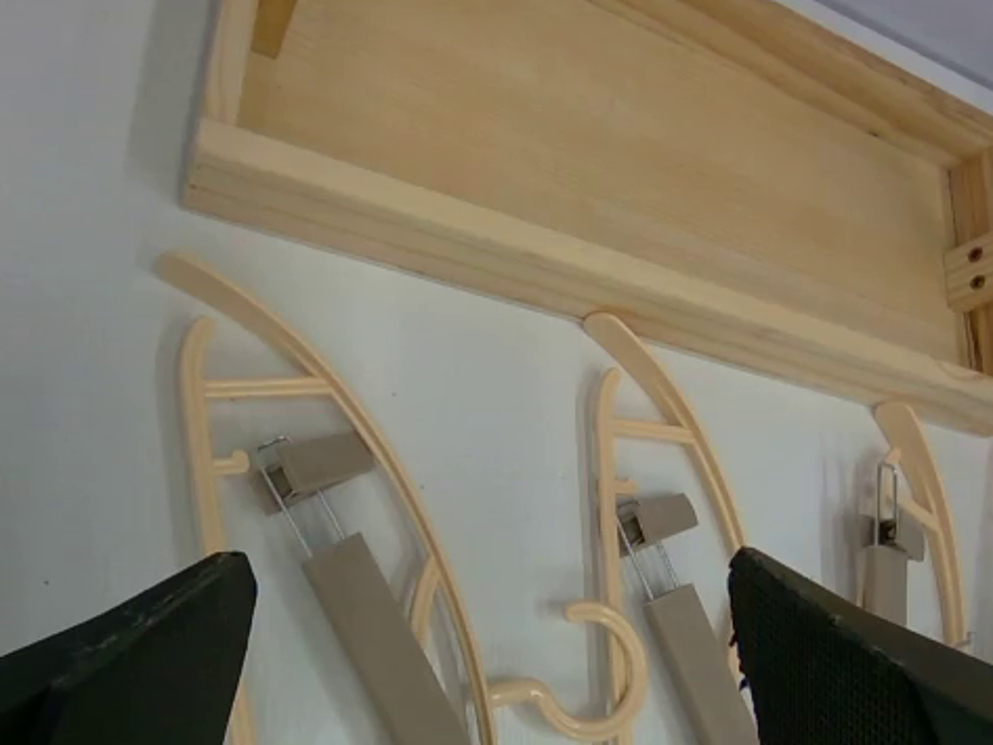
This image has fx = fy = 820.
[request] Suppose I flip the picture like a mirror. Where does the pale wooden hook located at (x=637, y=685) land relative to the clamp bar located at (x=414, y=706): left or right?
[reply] Left
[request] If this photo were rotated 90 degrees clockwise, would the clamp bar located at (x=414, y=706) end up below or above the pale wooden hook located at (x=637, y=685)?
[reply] Above
